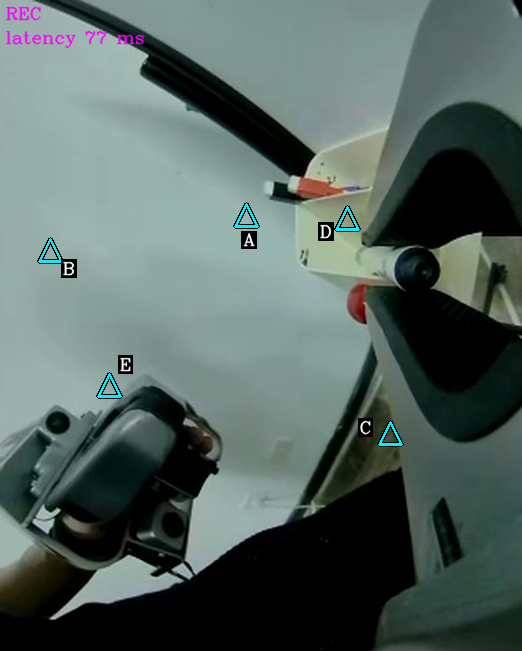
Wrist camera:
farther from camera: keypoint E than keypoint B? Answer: Yes.
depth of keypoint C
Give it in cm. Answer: Approx. 94.7 cm.
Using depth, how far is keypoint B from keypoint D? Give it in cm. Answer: Approx. 59.9 cm.
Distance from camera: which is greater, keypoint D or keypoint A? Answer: Keypoint A.
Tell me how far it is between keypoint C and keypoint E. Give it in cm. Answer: Approx. 99.2 cm.
